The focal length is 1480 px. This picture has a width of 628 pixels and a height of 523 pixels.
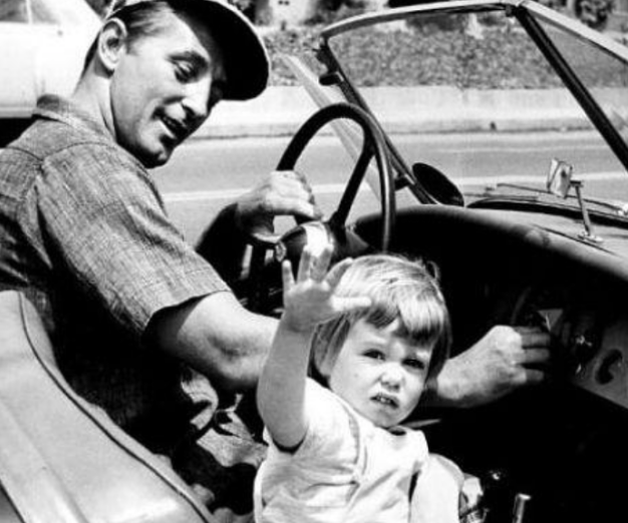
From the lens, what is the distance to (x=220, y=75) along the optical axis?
279 cm

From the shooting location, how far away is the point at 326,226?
295cm

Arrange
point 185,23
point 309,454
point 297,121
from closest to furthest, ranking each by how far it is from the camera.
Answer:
point 309,454
point 185,23
point 297,121

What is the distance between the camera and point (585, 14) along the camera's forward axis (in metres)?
35.0

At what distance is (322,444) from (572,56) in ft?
3.41

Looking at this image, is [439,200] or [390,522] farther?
[439,200]

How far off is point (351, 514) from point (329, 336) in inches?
11.6

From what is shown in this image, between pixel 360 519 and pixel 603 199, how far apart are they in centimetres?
130

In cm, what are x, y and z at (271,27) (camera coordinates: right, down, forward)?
(-81, -444, 2836)

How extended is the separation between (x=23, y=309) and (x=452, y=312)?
4.66 feet

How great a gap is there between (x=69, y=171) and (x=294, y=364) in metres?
0.60

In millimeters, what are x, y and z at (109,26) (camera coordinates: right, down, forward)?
(-361, -416, 2652)

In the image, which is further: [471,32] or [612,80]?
[471,32]

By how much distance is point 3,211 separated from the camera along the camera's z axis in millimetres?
2422

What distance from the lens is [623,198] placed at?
3.07 metres

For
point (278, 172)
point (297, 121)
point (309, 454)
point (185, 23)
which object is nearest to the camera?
point (309, 454)

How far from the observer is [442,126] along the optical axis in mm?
5042

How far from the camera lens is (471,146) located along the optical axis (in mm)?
4219

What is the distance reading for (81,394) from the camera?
7.85ft

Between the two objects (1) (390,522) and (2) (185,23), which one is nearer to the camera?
(1) (390,522)

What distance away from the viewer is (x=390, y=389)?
2234mm

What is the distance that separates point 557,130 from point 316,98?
594 mm

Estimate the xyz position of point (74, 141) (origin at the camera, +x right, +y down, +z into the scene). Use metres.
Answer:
(-0.38, -0.19, 2.39)
